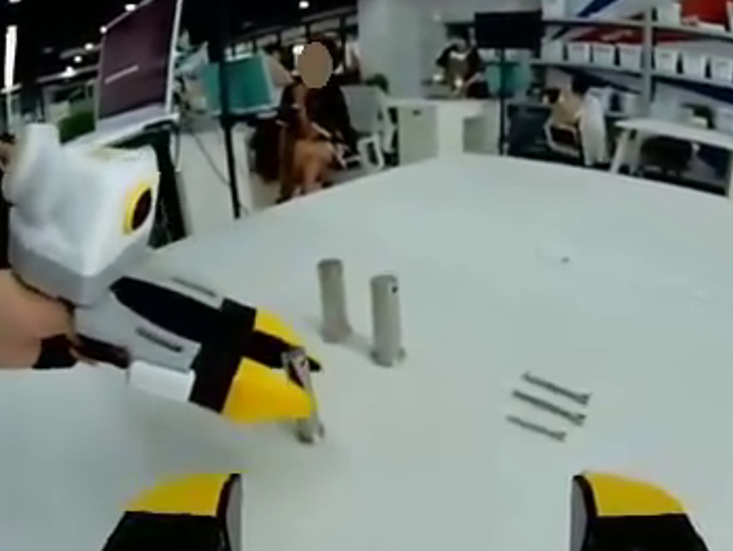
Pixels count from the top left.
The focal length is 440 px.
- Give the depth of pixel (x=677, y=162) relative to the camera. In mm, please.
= 3099
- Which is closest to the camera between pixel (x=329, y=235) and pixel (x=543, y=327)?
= pixel (x=543, y=327)
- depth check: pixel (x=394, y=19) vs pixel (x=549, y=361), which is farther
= pixel (x=394, y=19)
